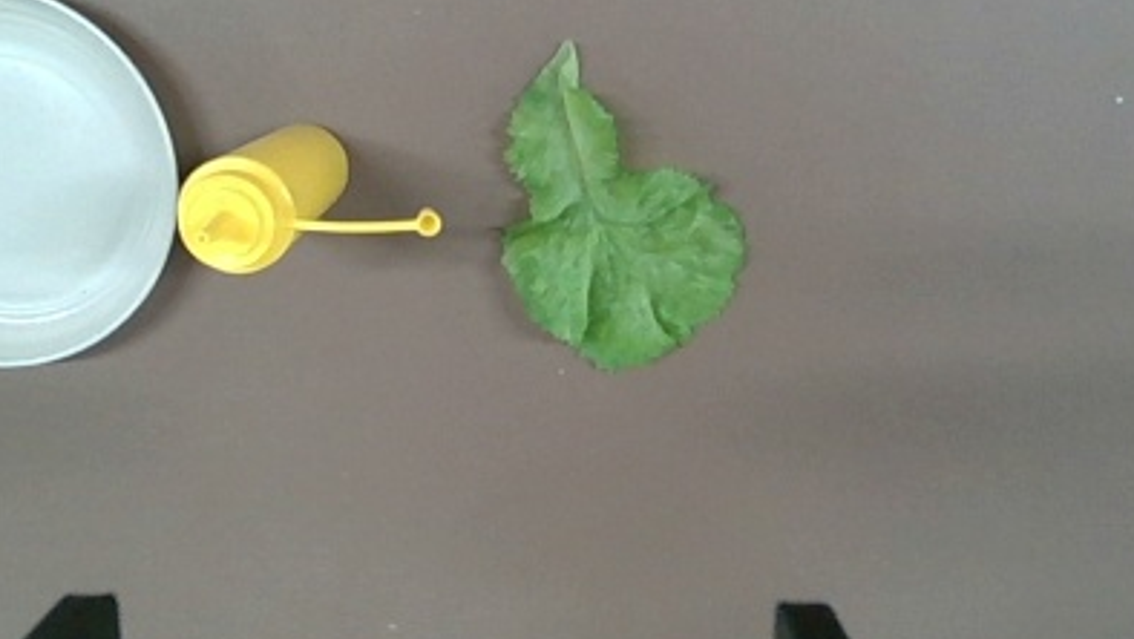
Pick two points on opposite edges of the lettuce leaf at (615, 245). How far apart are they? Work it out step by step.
Physical span ≈ 14.0 cm
Edges: (510, 138), (696, 327)
Apparent span = √((696 − 510)² + (327 − 138)²) = 265 px
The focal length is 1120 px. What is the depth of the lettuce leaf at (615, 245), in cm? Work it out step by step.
Distance from the camera = focal length × physical span / apparent span = 1120 × 14.0 / 265 = 59.2 cm
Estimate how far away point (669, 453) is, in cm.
61.3
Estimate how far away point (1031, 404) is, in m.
0.606
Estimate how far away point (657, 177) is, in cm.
57.0
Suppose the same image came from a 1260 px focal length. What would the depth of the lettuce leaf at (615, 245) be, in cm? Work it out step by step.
Distance from the camera = focal length × physical span / apparent span = 1260 × 14.0 / 265 = 66.6 cm
